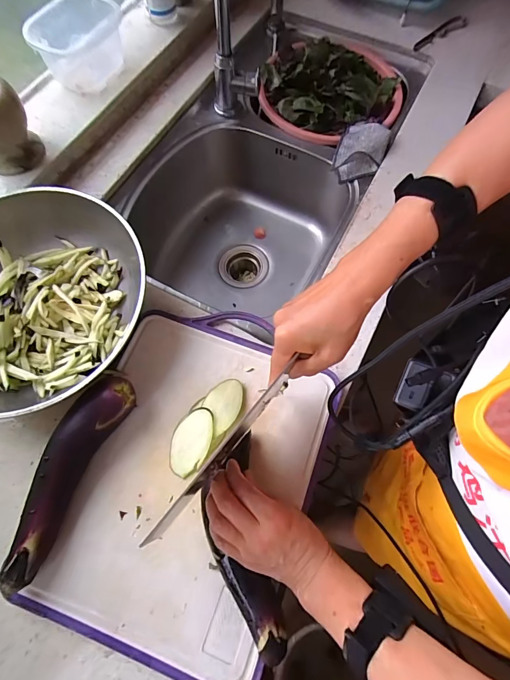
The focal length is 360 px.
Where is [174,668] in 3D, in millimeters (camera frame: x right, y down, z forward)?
(-84, 343, 382)

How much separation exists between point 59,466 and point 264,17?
1025mm

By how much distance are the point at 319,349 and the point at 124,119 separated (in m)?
0.63

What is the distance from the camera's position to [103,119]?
643 millimetres

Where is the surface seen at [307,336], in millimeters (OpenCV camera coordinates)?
(48, -3, 326)

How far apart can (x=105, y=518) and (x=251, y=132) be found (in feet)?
2.36

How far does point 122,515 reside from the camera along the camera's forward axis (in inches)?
16.93

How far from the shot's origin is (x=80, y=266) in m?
0.53

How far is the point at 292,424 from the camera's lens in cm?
46.8

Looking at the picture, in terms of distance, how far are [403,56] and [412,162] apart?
1.059ft

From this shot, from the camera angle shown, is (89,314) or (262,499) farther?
(89,314)

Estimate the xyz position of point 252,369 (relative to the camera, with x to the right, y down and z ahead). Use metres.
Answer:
(-0.003, 0.040, 0.493)

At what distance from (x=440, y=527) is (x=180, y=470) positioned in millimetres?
296

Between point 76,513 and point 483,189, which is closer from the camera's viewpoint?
point 483,189

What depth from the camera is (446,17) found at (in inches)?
30.95

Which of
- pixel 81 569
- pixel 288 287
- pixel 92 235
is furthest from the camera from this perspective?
pixel 288 287

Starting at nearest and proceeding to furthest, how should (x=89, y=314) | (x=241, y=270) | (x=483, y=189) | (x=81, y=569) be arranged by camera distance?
(x=483, y=189) < (x=81, y=569) < (x=89, y=314) < (x=241, y=270)

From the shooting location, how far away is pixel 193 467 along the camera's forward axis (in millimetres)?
443

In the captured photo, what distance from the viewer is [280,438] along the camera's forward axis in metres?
0.46

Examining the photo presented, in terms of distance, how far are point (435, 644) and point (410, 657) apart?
2.4 cm

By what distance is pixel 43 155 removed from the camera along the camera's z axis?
58.8cm

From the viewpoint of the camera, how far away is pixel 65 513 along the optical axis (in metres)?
0.42

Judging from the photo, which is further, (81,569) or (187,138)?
(187,138)
